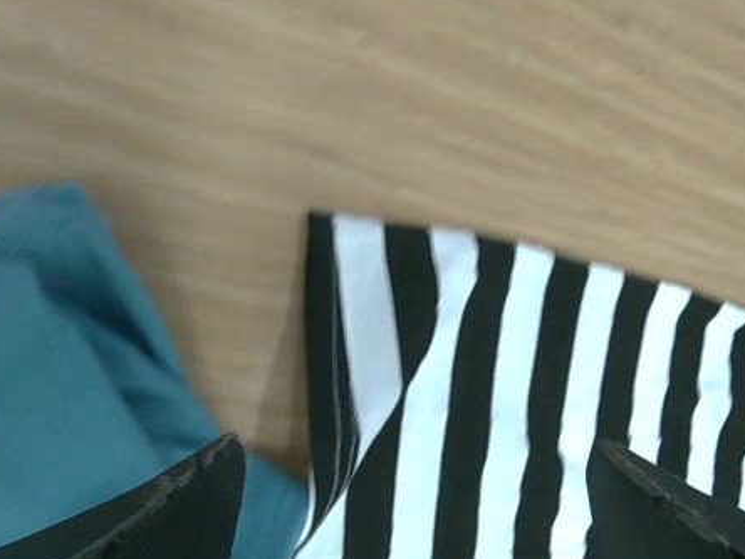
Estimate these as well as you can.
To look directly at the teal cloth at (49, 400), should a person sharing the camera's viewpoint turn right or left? left
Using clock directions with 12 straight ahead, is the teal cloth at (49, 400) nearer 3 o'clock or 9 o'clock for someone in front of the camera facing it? 3 o'clock
